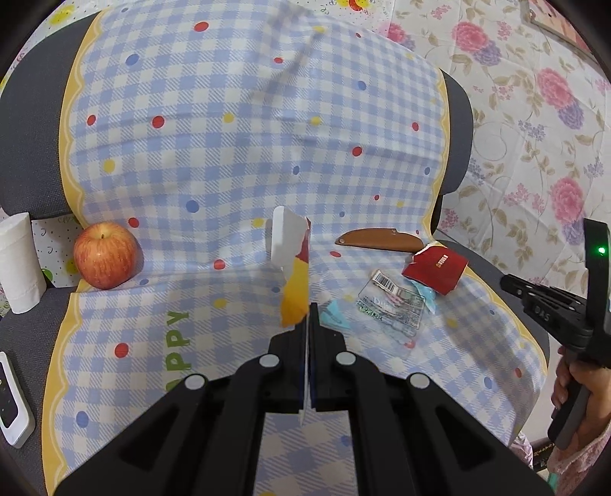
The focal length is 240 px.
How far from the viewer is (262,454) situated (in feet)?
0.344

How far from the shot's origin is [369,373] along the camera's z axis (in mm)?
69

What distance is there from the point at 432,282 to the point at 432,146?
0.781 feet

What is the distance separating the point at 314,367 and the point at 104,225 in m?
0.269

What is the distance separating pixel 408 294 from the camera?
0.264 m

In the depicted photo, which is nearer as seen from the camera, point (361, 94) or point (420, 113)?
point (361, 94)

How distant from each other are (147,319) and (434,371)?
0.269 meters

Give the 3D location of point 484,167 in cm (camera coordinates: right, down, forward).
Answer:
(44.2, -22.2, 42.3)

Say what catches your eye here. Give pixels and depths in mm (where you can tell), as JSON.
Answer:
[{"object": "red-and-yellow printed card", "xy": [296, 279]}, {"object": "white paper roll", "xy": [19, 263]}, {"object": "red apple", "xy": [105, 255], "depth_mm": 175}]

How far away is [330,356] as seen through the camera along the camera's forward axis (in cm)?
8.3

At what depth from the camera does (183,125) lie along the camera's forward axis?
0.176 meters

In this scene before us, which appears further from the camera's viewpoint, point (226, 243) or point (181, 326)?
point (226, 243)

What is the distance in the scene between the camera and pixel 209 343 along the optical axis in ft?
0.556

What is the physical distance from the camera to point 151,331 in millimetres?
168

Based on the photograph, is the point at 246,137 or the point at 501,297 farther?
the point at 501,297

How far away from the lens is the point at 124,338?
0.507 ft

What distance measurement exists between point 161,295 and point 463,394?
30.8 centimetres

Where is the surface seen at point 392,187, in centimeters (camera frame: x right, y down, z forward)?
(14.1, -11.2, 35.1)
